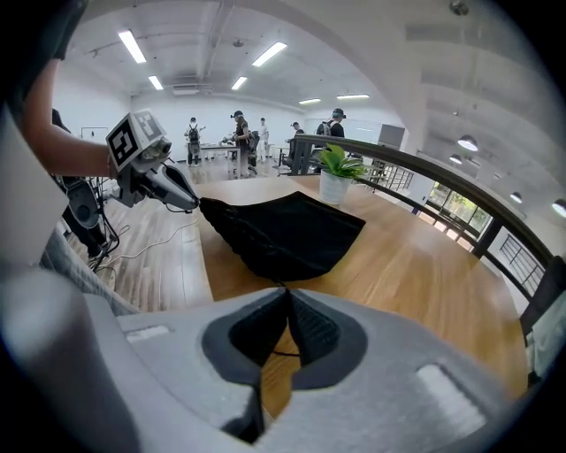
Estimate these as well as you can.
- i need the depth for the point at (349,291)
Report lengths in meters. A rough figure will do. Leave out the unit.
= 0.17
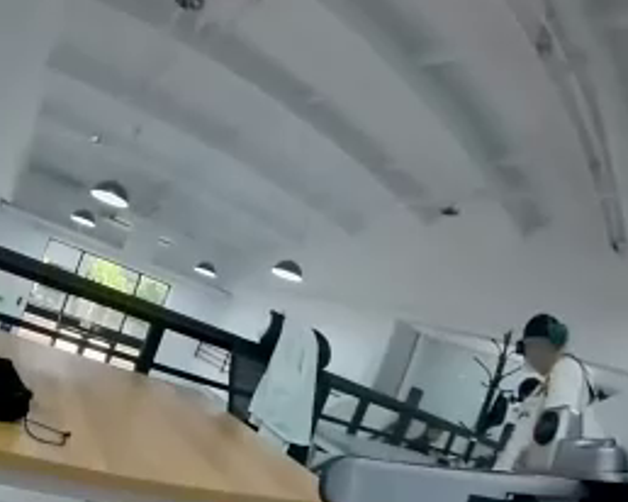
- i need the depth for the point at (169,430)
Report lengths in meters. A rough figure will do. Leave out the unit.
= 0.70
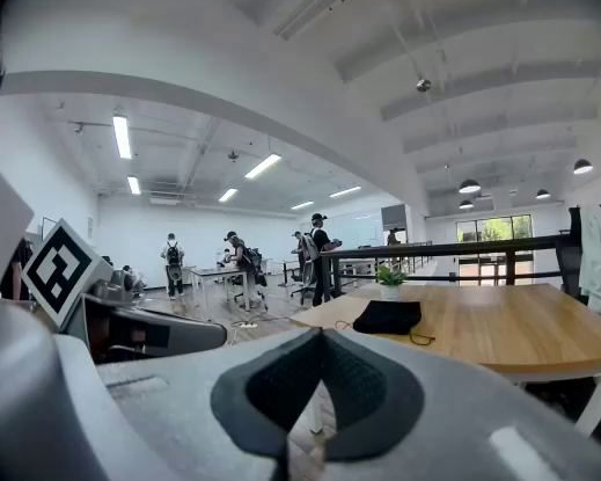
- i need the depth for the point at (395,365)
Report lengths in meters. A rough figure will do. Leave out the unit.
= 0.06
